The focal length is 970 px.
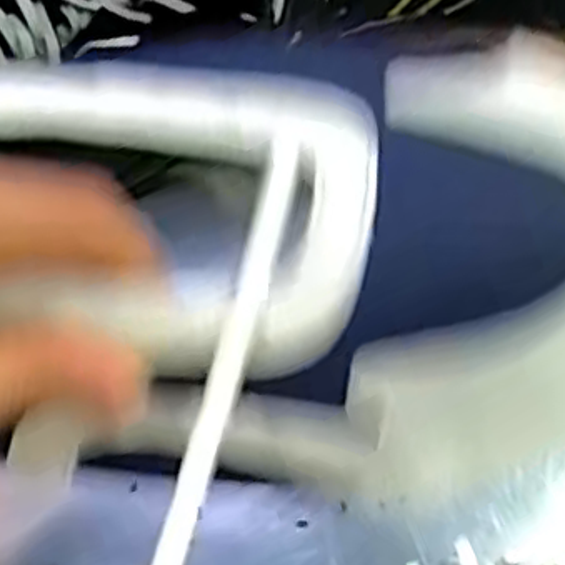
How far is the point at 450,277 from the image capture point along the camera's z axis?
21.1 cm

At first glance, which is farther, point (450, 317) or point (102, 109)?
point (102, 109)

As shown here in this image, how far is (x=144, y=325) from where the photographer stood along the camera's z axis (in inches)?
8.58

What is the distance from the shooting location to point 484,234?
0.21 metres

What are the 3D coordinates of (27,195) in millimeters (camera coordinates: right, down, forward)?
(-53, -18, 202)

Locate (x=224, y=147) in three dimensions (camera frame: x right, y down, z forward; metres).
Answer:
(-0.014, -0.031, 0.229)

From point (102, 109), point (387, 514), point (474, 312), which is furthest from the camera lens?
point (387, 514)

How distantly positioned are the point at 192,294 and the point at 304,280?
2.5 cm

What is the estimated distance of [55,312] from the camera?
21.2 centimetres

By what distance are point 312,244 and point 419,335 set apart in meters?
0.03

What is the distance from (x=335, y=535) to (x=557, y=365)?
7.88 inches

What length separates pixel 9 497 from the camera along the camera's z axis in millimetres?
379

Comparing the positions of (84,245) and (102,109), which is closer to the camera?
(84,245)

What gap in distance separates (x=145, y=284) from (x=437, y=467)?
81 millimetres

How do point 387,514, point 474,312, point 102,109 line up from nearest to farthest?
point 474,312, point 102,109, point 387,514

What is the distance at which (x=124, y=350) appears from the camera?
0.721 feet

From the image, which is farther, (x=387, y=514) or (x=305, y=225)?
(x=387, y=514)

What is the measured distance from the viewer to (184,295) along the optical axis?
0.22 meters

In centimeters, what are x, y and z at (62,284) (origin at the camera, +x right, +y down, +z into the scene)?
(-4.8, 0.0, 21.1)

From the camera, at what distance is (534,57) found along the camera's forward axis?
249 millimetres

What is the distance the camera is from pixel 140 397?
0.757ft

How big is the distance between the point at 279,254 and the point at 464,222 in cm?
4.1

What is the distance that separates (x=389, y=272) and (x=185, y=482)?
0.210ft
